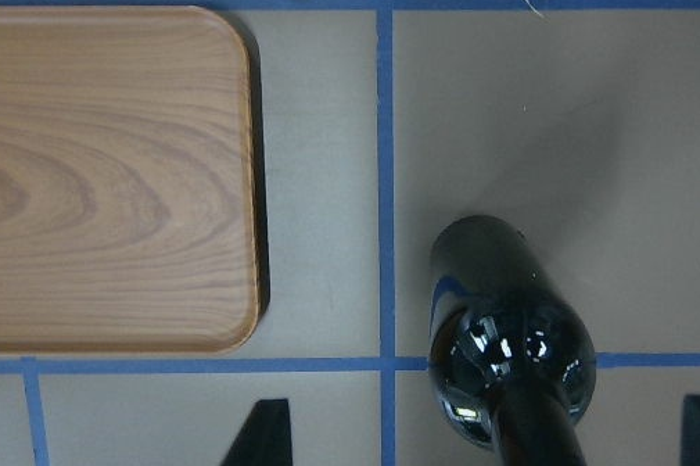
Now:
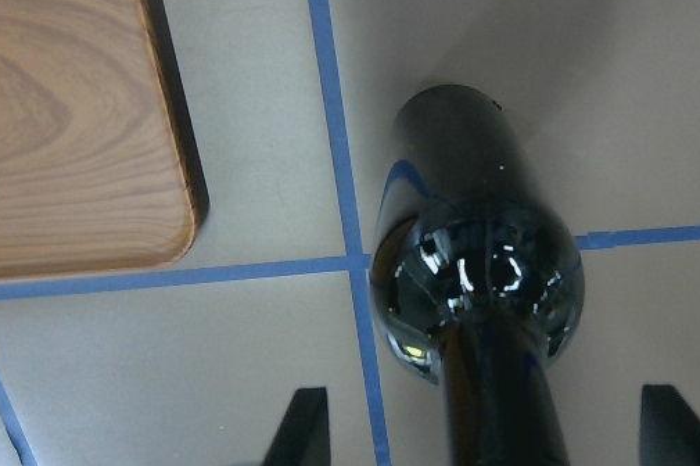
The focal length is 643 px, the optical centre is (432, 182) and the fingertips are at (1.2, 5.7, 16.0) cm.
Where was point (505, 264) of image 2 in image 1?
[537, 344]
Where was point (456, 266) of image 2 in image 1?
[499, 345]
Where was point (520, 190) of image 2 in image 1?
[548, 293]
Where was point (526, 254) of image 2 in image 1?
[553, 340]
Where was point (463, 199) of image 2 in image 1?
[502, 296]
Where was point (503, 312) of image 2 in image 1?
[538, 375]
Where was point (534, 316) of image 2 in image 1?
[561, 382]
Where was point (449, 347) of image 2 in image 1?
[497, 401]
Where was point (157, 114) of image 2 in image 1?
[241, 221]
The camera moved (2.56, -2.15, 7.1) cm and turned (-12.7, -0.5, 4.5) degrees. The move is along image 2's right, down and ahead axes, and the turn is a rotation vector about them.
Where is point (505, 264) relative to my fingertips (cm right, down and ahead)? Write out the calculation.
In image 1: (537, 344)
Lens distortion: small
Corrected for the turn = (537, 344) rotated by (12.7, 0.5, -4.5) degrees = (546, 190)
Disparity in y = 190 - 264 = -74 px
Pixels from centre = 190 - 182 = 8 px
Depth = (focal length · move down - pixels from centre · move ahead) / disparity = (643 · (-2.15) - 8 · 7.1) / (-74) = (-1382.45 - 56.8) / (-74) = -1439.25 / (-74) = 19.4 cm
Right of the camera = (x - centre x) · depth / focal length = (505 - 432) · 19.4 / 643 = 2.2 cm
Down from the camera = (y - centre y) · depth / focal length = (264 - 182) · 19.4 / 643 = 2.5 cm
From the fingertips = (right, down, depth) - fingertips = (2.2, 2.5, 19.4) - (1.2, 5.7, 16.0) = (1.0, -3.2, 3.4) cm
Would closing now pinch that exact spot? no
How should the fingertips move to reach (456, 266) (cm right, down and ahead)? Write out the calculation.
In image 1: (499, 345)
Lens distortion: small
Corrected for the turn = (499, 345) rotated by (12.7, 0.5, -4.5) degrees = (509, 194)
Disparity in y = 194 - 266 = -72 px
Pixels from centre = 194 - 182 = 12 px
Depth = (focal length · move down - pixels from centre · move ahead) / disparity = (643 · (-2.15) - 12 · 7.1) / (-72) = (-1382.45 - 85.2) / (-72) = -1467.65 / (-72) = 20.4 cm
Right of the camera = (x - centre x) · depth / focal length = (456 - 432) · 20.4 / 643 = 0.8 cm
Down from the camera = (y - centre y) · depth / focal length = (266 - 182) · 20.4 / 643 = 2.7 cm
From the fingertips = (right, down, depth) - fingertips = (0.8, 2.7, 20.4) - (1.2, 5.7, 16.0) = (-0.4, -3.0, 4.4) cm
Would closing now pinch that exact spot? no
